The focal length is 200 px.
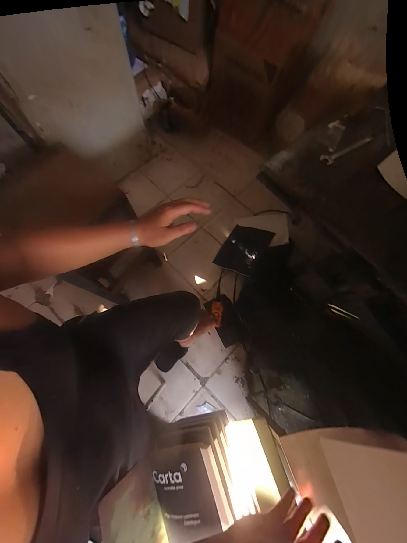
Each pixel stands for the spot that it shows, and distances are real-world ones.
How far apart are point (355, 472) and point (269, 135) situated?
1.345 m

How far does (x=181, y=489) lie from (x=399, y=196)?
0.730m

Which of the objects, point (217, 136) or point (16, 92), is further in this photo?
point (217, 136)

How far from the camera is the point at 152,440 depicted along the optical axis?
0.475m

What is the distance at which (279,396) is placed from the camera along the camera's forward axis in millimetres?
707

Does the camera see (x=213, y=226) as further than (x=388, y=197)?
Yes

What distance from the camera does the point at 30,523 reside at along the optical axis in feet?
0.492

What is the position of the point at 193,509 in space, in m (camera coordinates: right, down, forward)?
(-0.020, 0.470, 0.404)

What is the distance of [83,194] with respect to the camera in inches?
34.76

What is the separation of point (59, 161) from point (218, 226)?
75.2cm

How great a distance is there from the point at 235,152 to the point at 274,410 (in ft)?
4.291

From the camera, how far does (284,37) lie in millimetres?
790

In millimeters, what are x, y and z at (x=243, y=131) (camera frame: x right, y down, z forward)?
(230, -804, 1179)

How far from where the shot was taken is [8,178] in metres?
0.903

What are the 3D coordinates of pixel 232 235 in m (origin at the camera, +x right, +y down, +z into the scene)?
(0.159, -0.196, 1.124)

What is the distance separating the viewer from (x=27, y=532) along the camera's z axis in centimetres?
14.7

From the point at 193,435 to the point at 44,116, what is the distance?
3.792ft

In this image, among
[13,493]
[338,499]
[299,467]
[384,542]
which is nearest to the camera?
[13,493]

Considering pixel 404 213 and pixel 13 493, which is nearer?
pixel 13 493

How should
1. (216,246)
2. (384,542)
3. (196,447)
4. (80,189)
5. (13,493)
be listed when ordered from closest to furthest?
(13,493), (384,542), (196,447), (80,189), (216,246)

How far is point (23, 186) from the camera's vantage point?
892 millimetres

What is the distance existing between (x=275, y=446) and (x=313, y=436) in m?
0.135

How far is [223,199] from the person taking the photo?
121.2 centimetres
